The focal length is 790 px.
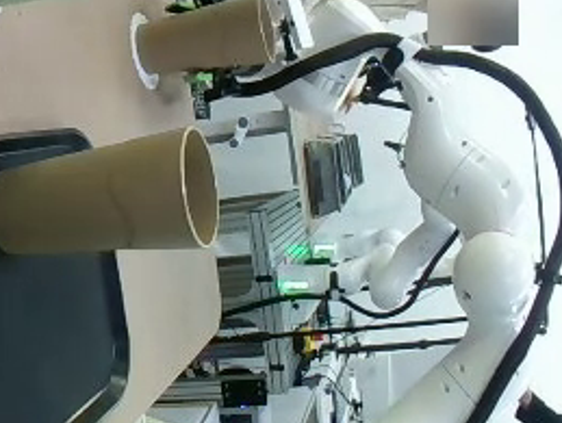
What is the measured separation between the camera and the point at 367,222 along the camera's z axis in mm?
3524

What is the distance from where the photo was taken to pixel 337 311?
285.9cm

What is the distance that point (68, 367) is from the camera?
2.143 feet

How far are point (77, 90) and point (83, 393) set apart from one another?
0.292m

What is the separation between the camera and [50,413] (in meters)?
0.610

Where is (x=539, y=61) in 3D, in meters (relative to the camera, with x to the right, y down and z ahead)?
(1.182, -0.675, 3.404)

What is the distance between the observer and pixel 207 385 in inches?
104.81

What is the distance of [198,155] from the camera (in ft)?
1.898

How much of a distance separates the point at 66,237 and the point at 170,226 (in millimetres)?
80

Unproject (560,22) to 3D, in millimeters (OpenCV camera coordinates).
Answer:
(1289, -851, 3364)

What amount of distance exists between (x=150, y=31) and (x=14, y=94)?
0.345 metres

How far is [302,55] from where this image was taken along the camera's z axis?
1084 mm

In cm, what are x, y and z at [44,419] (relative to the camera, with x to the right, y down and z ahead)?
(-18.8, 16.8, 59.8)

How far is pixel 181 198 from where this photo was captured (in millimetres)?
509

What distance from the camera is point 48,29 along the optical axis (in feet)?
2.271

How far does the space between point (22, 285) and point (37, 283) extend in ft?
0.075
